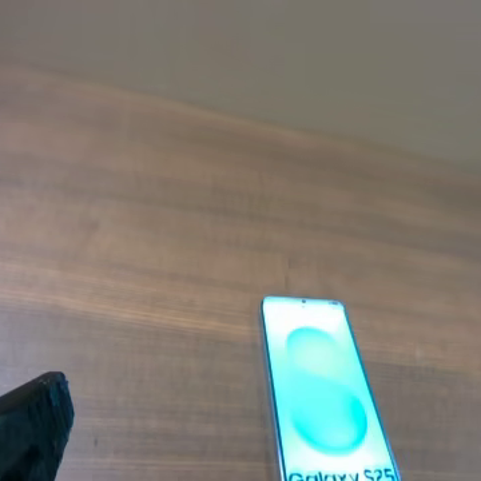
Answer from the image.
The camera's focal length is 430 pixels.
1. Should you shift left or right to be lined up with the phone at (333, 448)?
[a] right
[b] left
[a]
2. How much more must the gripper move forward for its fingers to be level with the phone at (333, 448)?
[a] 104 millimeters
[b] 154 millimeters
[a]
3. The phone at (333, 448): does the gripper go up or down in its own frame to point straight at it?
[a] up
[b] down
[b]
